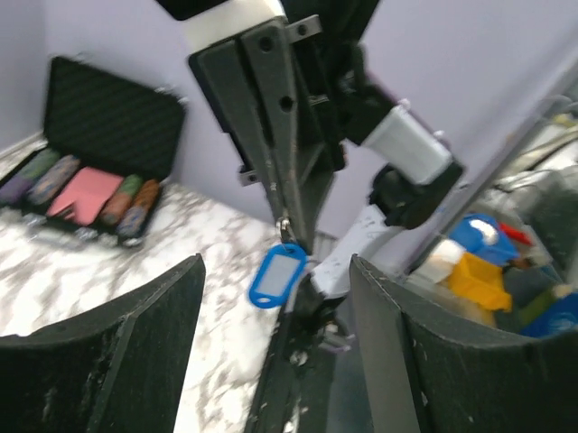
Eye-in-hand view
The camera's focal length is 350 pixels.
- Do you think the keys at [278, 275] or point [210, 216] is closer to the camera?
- the keys at [278, 275]
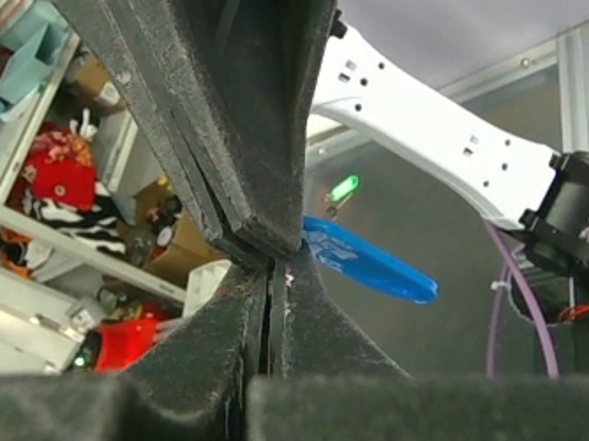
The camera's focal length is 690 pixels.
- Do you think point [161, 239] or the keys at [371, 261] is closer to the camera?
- the keys at [371, 261]
